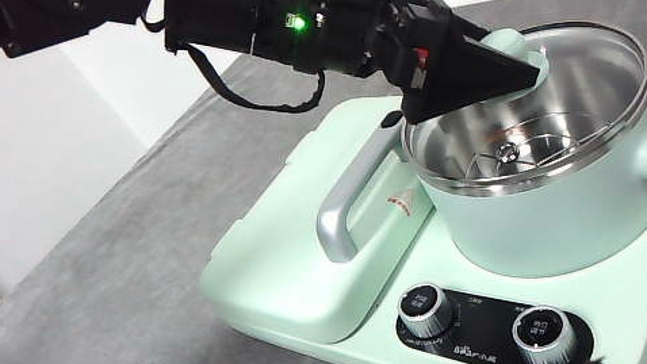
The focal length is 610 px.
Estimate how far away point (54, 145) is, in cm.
143.2
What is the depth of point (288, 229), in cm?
50.9
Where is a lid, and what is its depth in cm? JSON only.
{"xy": [501, 145], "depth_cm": 42.5}
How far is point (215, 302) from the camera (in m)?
0.503
